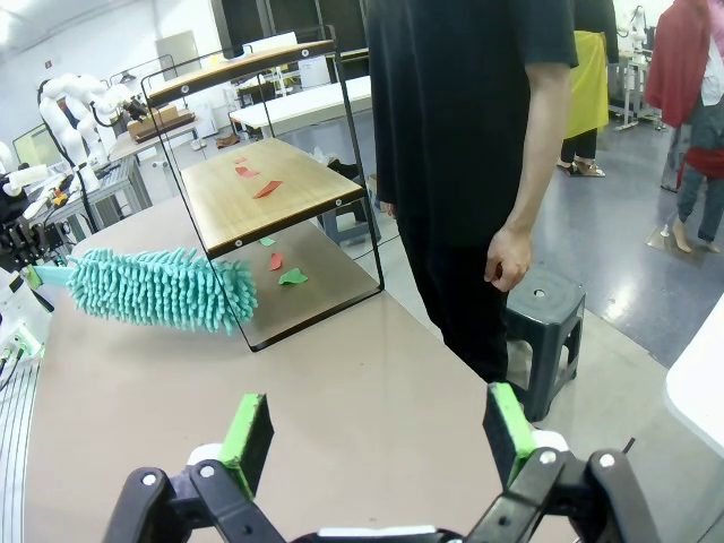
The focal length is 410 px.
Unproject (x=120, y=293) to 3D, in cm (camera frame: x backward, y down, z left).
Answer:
(-49.1, 1.5, 33.0)

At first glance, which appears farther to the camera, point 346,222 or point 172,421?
point 346,222

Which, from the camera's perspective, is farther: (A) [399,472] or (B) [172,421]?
(B) [172,421]

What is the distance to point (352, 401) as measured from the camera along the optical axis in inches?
17.20

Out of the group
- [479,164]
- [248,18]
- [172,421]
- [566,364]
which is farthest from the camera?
[248,18]

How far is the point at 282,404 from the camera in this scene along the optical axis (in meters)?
0.448

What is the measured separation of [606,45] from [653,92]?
933 millimetres

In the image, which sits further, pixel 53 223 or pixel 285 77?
pixel 285 77

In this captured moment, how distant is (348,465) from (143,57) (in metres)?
6.485

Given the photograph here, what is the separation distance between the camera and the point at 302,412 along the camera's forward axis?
43.4 cm

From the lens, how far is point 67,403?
0.490 metres

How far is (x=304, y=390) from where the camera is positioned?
1.507ft

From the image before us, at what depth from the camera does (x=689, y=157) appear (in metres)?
1.479

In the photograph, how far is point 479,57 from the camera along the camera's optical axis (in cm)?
51.4

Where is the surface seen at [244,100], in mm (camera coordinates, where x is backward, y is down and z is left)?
(-5064, -2505, 1607)

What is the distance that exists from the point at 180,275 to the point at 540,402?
113.1cm

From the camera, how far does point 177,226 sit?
3.010ft

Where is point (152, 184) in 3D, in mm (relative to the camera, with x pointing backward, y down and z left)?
(-3501, -940, 2023)

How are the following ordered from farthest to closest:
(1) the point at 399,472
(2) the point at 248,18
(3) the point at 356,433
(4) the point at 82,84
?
(2) the point at 248,18, (4) the point at 82,84, (3) the point at 356,433, (1) the point at 399,472

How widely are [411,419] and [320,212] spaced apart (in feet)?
0.846

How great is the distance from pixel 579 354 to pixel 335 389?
1.262 m

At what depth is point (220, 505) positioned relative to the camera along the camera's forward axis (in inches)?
3.15

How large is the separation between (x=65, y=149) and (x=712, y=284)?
11.521ft
